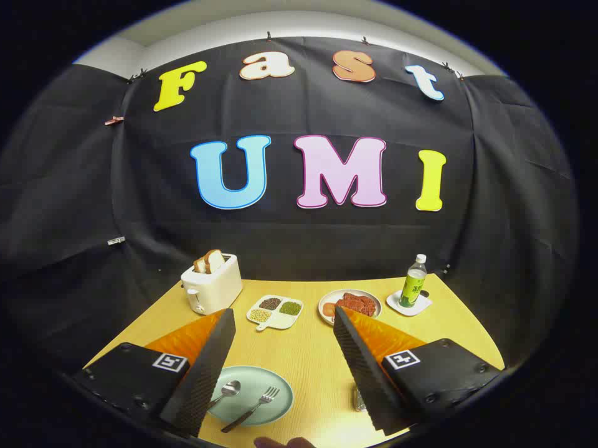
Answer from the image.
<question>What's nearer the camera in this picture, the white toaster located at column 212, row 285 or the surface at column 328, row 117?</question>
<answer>The white toaster located at column 212, row 285.</answer>
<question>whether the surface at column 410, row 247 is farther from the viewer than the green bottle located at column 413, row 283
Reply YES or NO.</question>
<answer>YES.</answer>
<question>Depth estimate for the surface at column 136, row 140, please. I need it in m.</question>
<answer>Around 0.674 m.</answer>
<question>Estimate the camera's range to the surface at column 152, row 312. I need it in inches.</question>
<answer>That's 20.9 in.</answer>
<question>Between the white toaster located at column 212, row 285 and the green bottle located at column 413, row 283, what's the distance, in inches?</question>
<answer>approx 23.9 in</answer>
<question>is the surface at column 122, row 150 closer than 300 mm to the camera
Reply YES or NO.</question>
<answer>NO.</answer>
